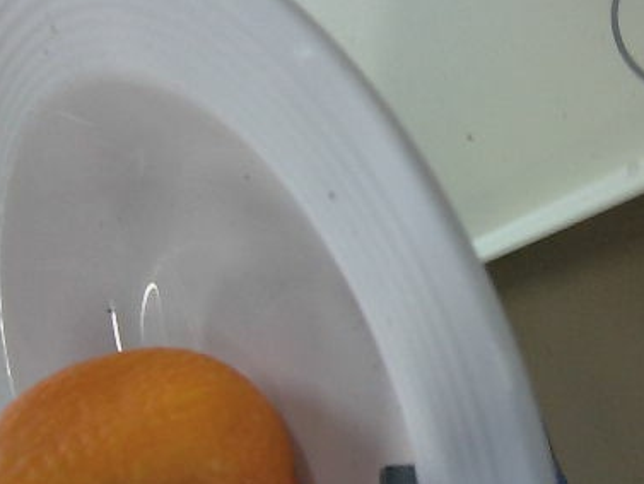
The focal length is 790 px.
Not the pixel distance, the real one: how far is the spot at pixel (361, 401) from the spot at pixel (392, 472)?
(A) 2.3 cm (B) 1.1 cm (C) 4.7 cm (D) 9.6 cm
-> (A)
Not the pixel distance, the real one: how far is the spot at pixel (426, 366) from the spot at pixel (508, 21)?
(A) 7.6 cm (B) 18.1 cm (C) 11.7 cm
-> (B)
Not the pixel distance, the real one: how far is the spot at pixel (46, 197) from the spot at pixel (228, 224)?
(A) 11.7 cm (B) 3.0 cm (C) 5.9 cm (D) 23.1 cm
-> (C)
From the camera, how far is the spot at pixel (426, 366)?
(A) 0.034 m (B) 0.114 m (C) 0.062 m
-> (B)
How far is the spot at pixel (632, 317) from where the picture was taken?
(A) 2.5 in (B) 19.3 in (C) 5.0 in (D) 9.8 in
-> (D)
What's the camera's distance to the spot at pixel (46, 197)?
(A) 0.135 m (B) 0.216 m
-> (B)
